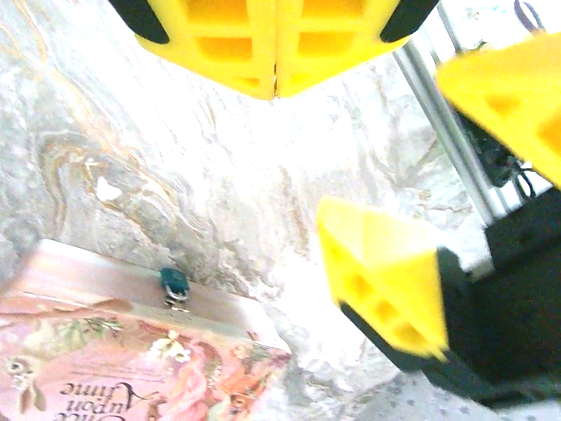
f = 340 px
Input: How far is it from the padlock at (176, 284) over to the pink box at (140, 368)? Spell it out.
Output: seven centimetres
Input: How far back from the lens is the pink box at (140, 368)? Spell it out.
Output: twenty-seven centimetres
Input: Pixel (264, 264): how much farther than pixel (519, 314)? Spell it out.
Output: twenty-seven centimetres
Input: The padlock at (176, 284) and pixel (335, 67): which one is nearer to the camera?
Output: pixel (335, 67)
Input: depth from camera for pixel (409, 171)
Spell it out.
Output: forty-two centimetres
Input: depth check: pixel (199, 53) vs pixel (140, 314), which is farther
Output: pixel (140, 314)
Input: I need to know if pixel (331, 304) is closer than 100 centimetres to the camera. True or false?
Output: true
